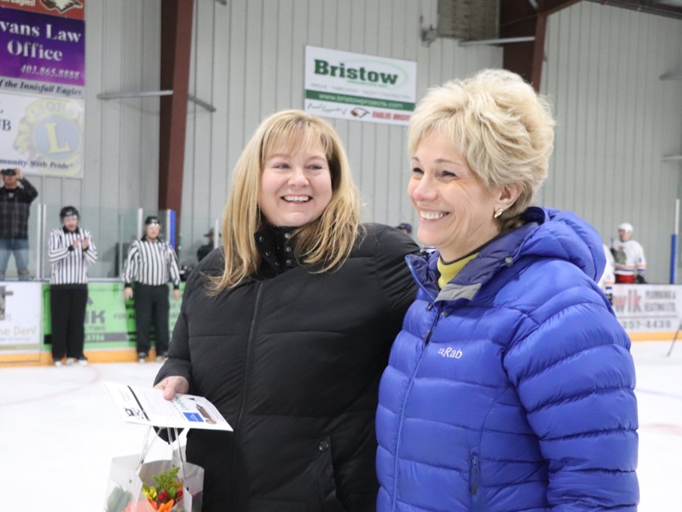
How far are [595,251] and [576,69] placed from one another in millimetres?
14057

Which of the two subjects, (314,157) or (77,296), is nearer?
(314,157)

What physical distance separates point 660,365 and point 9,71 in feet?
29.3

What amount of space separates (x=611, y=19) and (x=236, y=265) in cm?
1486

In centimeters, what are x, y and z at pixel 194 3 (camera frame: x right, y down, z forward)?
(-219, -377, 1031)

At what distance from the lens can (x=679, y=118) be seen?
15.4 metres

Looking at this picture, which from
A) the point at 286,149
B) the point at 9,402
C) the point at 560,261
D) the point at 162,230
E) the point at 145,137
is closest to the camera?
the point at 560,261

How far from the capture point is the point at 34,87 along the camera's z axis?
30.1 feet

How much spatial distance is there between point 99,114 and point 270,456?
9.35m

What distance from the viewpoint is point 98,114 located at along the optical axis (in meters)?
9.78

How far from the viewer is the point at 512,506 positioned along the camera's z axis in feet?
3.28

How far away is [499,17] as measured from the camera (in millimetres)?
13141

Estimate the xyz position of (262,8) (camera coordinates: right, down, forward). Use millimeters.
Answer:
(-1244, -3927, 10977)

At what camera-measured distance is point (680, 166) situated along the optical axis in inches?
602

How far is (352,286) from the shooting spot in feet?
4.69

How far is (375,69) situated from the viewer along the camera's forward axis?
11.8 m

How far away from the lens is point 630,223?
48.1ft

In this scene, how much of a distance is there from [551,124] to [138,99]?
976 centimetres

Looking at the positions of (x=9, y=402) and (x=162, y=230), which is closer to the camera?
(x=9, y=402)

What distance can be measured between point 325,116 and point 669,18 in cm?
871

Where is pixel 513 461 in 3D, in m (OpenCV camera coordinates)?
(0.25, 0.30, 1.00)

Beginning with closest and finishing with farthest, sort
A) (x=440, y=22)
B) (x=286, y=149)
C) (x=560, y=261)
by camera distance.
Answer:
(x=560, y=261) → (x=286, y=149) → (x=440, y=22)
